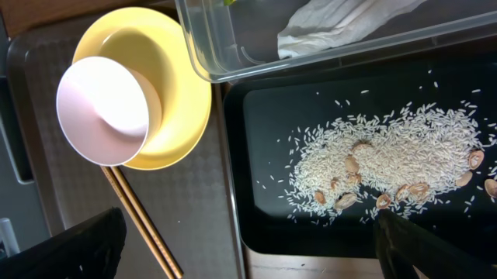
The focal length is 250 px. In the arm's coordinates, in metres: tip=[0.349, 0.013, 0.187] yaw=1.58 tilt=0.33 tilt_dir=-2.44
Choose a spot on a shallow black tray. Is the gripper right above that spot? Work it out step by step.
Shallow black tray: pixel (273, 105)
Going straight down, the gripper lands at: (284, 139)
Gap right in the picture ≈ -0.014 m
Gap up in the picture ≈ 0.039 m
Picture right, in the arm's axes = (cos(yaw), sin(yaw)) = (cos(1.58), sin(1.58)) = (-0.009, 1.000)
Picture up, in the arm's axes = (-sin(yaw), cos(yaw)) = (-1.000, -0.009)
Move = gap right · picture right + gap up · picture up = -0.014 · (-0.009, 1.000) + 0.039 · (-1.000, -0.009) = (-0.039, -0.014) m
Goal = tip + move = (0.349, 0.013) + (-0.039, -0.014) = (0.310, -0.001) m
Length of the move = √((-0.039)² + (-0.014)²) = 0.041 m
Lined up (within 0.02 m)? 0.041 ≥ 0.02, so no
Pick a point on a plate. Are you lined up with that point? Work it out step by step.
Plate: pixel (133, 36)
Going straight down, the gripper lands at: (284, 139)
Gap right in the picture ≈ -0.182 m
Gap up in the picture ≈ 0.120 m
Picture right, in the arm's axes = (cos(yaw), sin(yaw)) = (cos(1.58), sin(1.58)) = (-0.009, 1.000)
Picture up, in the arm's axes = (-sin(yaw), cos(yaw)) = (-1.000, -0.009)
Move = gap right · picture right + gap up · picture up = -0.182 · (-0.009, 1.000) + 0.120 · (-1.000, -0.009) = (-0.118, -0.183) m
Goal = tip + move = (0.349, 0.013) + (-0.118, -0.183) = (0.231, -0.170) m
Length of the move = √((-0.118)² + (-0.183)²) = 0.218 m
Lined up (within 0.02 m)? 0.218 ≥ 0.02, so no
